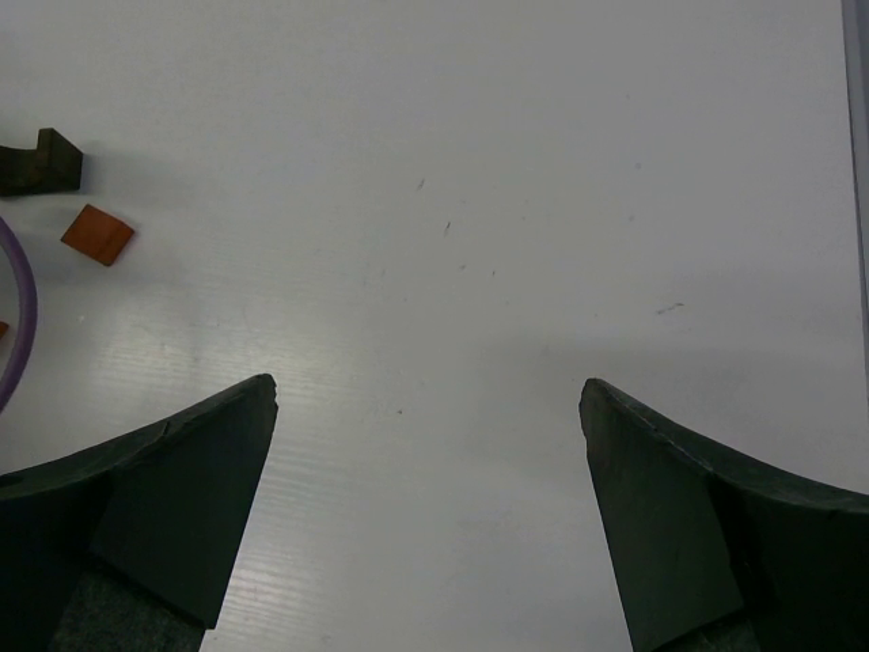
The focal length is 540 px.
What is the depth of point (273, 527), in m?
0.306
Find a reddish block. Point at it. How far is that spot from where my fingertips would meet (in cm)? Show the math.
Where the fingertips would meet: pixel (426, 389), depth ≈ 14.9 cm
Reddish block: pixel (98, 234), depth ≈ 33.9 cm
Ahead = object depth − fingertip depth = 33.9 − 14.9 = 19.0 cm
Right of the fingertips ≈ -21.7 cm
Down from the fingertips ≈ -7.5 cm
Total distance = √(ahead² + right² + down²) = √(19.0² + (-21.7)² + (-7.5)²) = 29.8 cm
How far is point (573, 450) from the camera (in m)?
0.314
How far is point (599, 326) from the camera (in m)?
0.333
